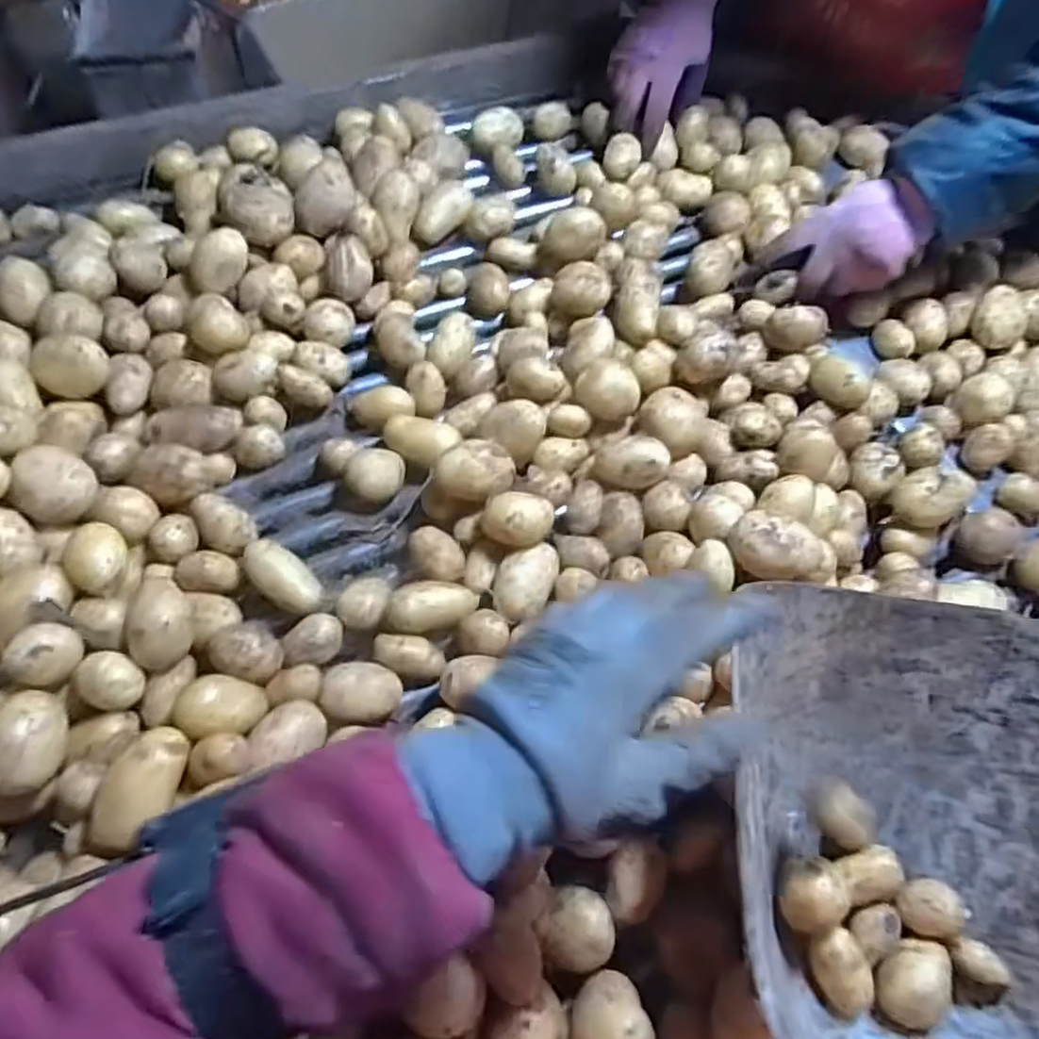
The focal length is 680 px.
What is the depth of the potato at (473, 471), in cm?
51.7
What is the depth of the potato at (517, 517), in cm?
50.5
